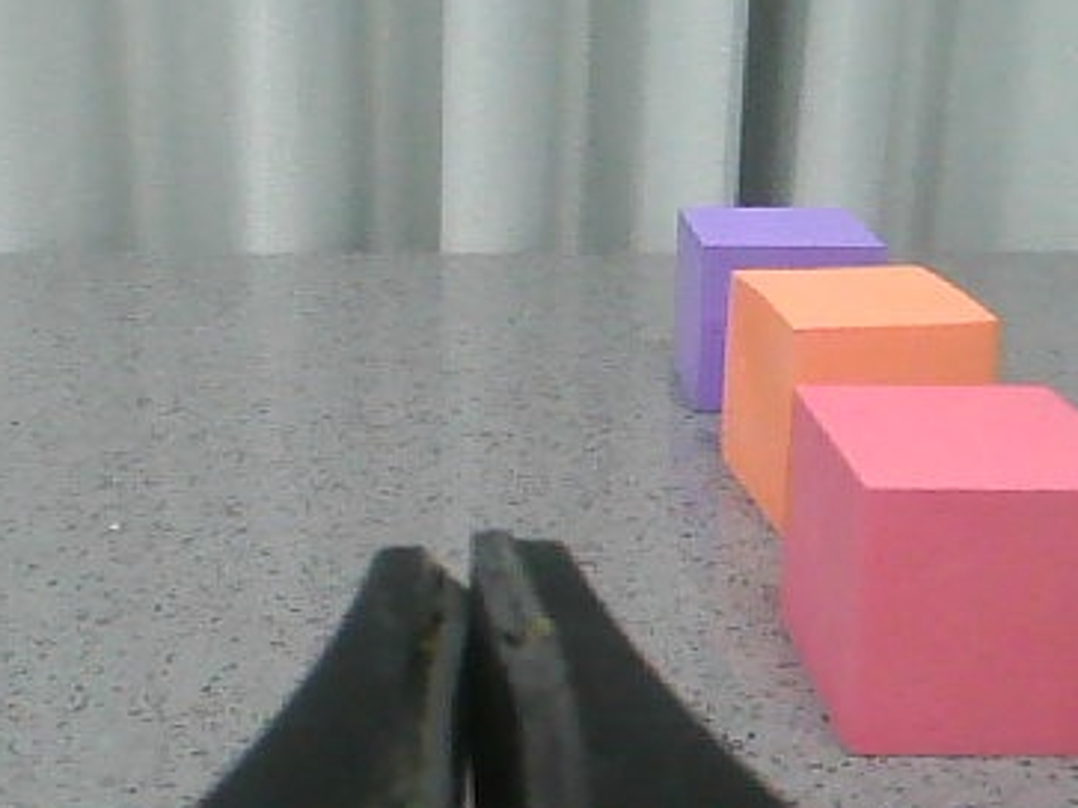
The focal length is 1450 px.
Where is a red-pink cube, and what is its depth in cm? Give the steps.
Pixel: (972, 539)
Opposite edges: (974, 387), (974, 753)
Size in the image = 753 - 387 = 366 px
Physical size ≈ 8.0 cm
Distance = focal length × physical size / size in the image = 1450 × 8.0 / 366 = 31.7 cm
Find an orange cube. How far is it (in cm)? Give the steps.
Pixel: (865, 322)
Opposite edges: (722, 425), (937, 277)
Size in the image = √((937 - 722)² + (425 - 277)²) = 261 px
Physical size ≈ 7.6 cm
Distance = focal length × physical size / size in the image = 1450 × 7.6 / 261 = 42.2 cm
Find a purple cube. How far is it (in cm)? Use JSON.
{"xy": [720, 239], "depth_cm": 48.8}
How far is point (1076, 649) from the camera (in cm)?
29.6
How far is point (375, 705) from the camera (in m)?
0.088
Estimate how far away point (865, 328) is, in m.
0.387
